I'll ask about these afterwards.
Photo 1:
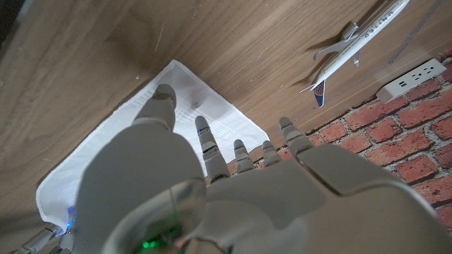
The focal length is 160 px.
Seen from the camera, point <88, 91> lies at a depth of 5.3 inches.
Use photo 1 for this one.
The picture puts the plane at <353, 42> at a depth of 8.0 inches.
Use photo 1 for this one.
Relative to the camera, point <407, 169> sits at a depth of 20.4 inches.
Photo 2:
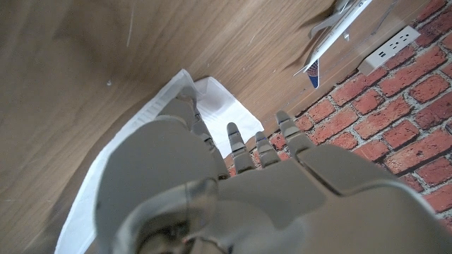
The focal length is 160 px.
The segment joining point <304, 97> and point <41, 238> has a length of 23.0 inches.
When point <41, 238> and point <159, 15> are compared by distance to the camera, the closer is point <159, 15>.
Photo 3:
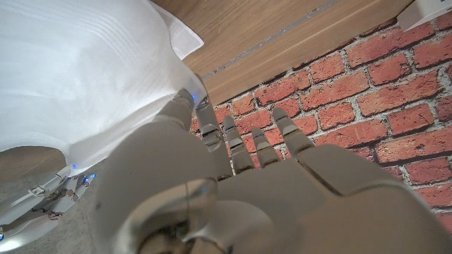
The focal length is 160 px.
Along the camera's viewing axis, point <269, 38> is 11.4 inches out.
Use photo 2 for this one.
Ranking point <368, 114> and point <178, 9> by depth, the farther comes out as point <368, 114>.
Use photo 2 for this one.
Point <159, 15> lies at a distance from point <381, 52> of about 28.2 inches.
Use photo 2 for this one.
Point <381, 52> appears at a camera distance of 20.0 inches.
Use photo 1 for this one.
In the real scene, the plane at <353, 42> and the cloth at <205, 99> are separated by 8.0 inches, point to point.
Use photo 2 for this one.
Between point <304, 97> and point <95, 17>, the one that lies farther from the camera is point <304, 97>.
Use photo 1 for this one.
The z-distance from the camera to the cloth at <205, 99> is 8.0 inches.
